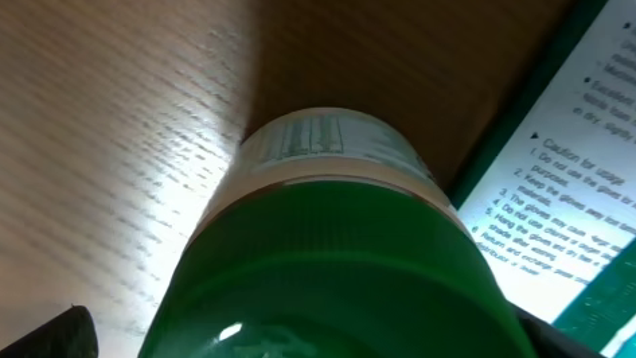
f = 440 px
Suppose I rotate this shot 90° clockwise to make it portrait. Will the green packet at pixel (582,191) sit higher or lower in the frame than the green-lidded jar at pixel (334,322)? Lower.
Someone behind the camera is looking at the green packet at pixel (582,191). Which way should they turn their head to see the green-lidded jar at pixel (334,322), left or right? Left.
